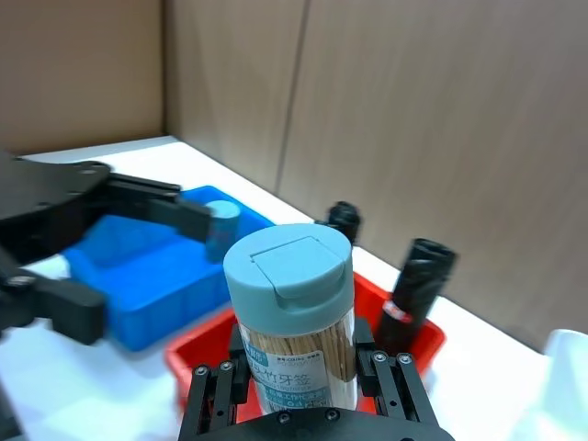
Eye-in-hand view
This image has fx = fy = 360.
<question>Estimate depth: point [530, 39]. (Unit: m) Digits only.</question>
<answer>0.393</answer>
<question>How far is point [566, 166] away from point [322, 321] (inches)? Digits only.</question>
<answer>16.8</answer>
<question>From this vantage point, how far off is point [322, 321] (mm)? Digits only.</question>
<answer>117</answer>
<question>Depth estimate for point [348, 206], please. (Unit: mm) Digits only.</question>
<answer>395</answer>
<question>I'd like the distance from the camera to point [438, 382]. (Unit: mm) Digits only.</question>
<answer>417</answer>
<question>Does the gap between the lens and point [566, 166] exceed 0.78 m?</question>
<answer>no</answer>
